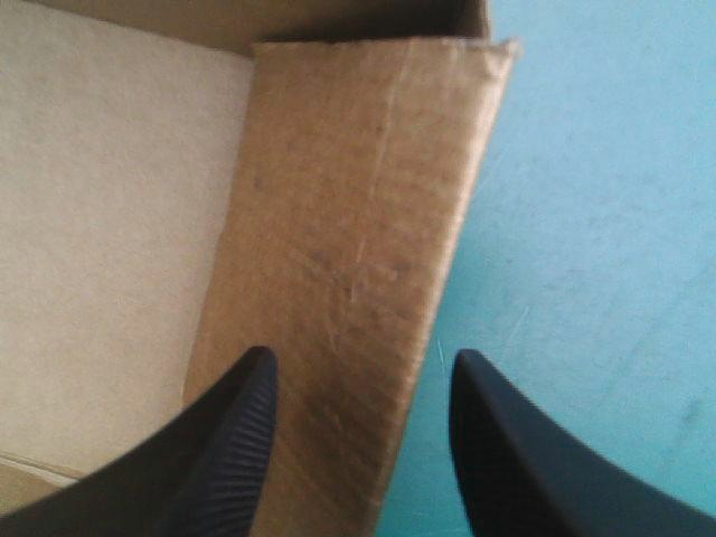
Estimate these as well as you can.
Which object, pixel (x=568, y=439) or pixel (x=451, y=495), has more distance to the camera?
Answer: pixel (x=451, y=495)
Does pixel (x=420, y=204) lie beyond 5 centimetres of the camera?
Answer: yes
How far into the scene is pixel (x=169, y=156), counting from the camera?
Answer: 20.4 centimetres
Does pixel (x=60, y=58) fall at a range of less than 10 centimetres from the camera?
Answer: no
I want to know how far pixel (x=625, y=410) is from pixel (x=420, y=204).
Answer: 15.6 centimetres
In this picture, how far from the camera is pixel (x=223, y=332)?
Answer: 18.7 centimetres
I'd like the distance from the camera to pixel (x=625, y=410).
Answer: 20.8 centimetres
